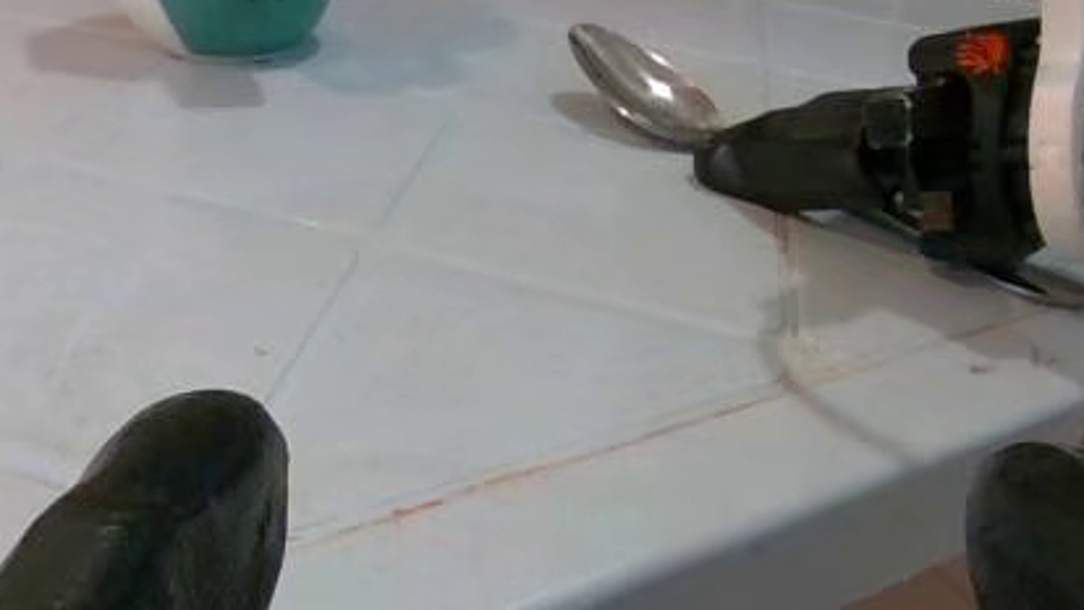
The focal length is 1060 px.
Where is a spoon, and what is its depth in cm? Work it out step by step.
Location: (642, 79)
Edges: (615, 114), (663, 58)
Apparent span = √((663 - 615)² + (114 - 58)²) = 74 px
Actual span ≈ 2.6 cm
Depth = focal length × actual span / apparent span = 1060 × 2.6 / 74 = 37.2 cm
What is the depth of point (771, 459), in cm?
22.5
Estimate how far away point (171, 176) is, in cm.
30.3
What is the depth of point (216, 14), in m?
0.35
